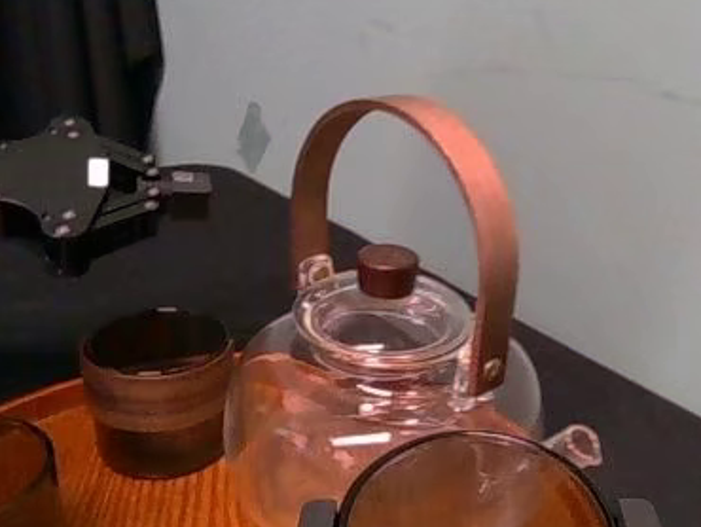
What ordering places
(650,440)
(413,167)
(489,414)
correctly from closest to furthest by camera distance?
(489,414)
(650,440)
(413,167)

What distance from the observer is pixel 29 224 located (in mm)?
355

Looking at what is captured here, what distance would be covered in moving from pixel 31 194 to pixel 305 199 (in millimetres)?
121

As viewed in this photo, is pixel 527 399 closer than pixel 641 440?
Yes

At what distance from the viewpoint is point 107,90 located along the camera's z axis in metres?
0.999

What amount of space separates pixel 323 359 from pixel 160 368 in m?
0.130

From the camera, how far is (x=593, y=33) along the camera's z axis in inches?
17.96

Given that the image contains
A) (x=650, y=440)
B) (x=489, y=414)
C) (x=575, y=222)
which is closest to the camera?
(x=489, y=414)

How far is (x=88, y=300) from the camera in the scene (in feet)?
1.842

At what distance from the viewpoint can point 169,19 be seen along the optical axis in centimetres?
97.8

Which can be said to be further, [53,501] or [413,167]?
[413,167]

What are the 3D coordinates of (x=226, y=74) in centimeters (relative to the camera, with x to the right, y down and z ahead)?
(-13.8, -21.3, 88.5)

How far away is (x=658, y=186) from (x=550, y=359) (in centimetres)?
13.5

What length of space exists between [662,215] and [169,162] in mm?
780

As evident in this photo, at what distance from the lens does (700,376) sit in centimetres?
43.4

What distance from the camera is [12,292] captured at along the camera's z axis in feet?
1.882

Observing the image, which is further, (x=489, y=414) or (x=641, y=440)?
(x=641, y=440)

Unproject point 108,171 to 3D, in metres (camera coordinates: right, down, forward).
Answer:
(-0.115, -0.044, 0.381)

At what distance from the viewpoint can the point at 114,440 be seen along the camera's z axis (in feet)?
1.185

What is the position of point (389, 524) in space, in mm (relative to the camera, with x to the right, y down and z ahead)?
(10, 66, 187)

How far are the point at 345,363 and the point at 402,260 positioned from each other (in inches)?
1.91

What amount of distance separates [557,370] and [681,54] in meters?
0.209

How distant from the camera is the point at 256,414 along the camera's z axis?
31.8 centimetres
